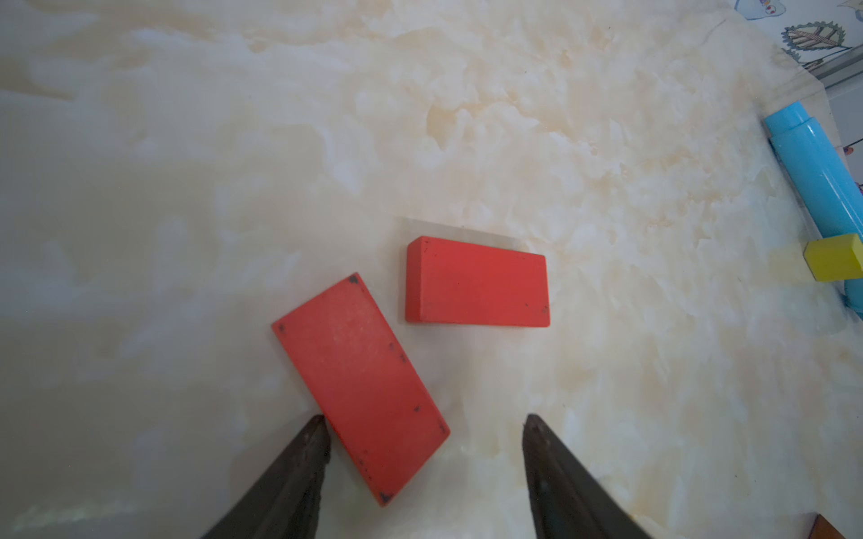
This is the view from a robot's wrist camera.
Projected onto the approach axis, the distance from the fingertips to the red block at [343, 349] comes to 0.9 centimeters.
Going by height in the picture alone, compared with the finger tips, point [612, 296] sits higher.
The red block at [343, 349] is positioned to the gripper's left.
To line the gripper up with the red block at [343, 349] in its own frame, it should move 2.6 centimeters to the left and 2.5 centimeters up.
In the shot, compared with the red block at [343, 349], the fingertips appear lower.
